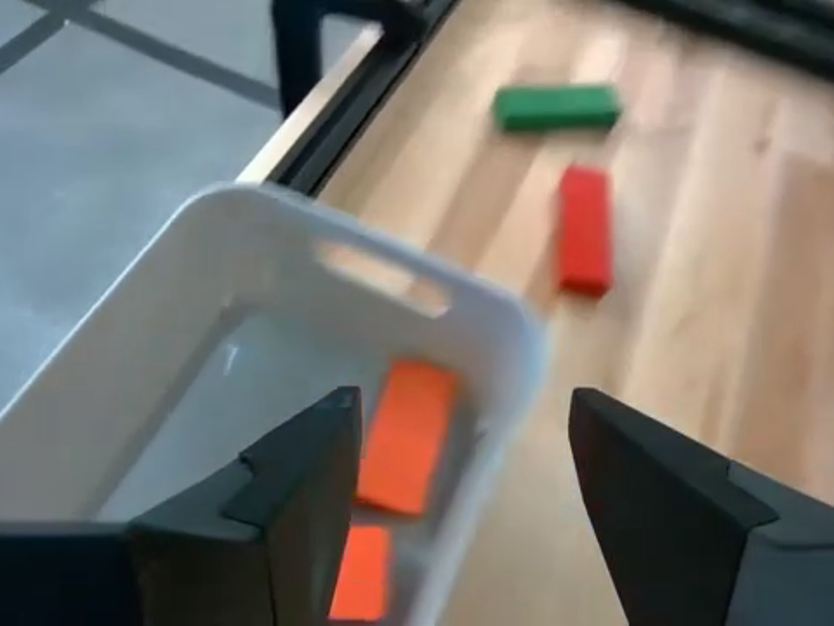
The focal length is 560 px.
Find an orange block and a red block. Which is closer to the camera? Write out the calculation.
Orange block: pixel (417, 393), depth ≈ 24.0 cm
Red block: pixel (584, 185), depth ≈ 31.2 cm
Comparison: 24.0 < 31.2
Closer to the camera: orange block
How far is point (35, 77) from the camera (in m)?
1.504
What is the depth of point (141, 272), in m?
0.188
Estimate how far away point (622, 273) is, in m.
0.301
